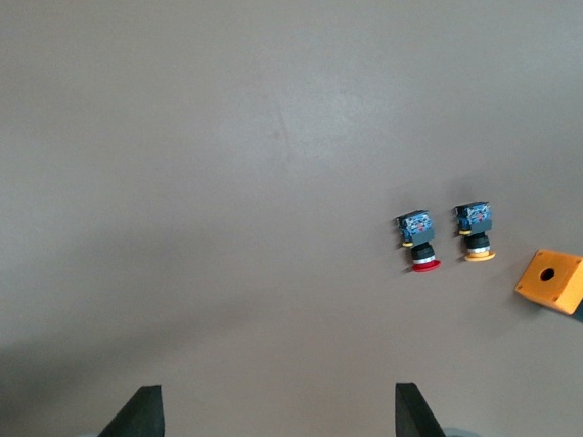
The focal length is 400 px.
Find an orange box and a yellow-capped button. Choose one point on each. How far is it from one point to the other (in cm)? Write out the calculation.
Orange box: pixel (561, 282), depth ≈ 52.2 cm
Yellow-capped button: pixel (477, 236), depth ≈ 53.3 cm
Difference in the image plane ≈ 12.5 cm
Depth difference = 53.3 − 52.2 = 1.1 cm
Distance = √(difference in the image plane² + depth difference²) = √(12.5² + 1.1²) = 12.5 cm
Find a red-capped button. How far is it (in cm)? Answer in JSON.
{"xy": [422, 246], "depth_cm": 51.4}
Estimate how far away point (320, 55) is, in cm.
46.9
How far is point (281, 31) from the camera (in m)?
0.454
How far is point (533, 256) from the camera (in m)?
0.583
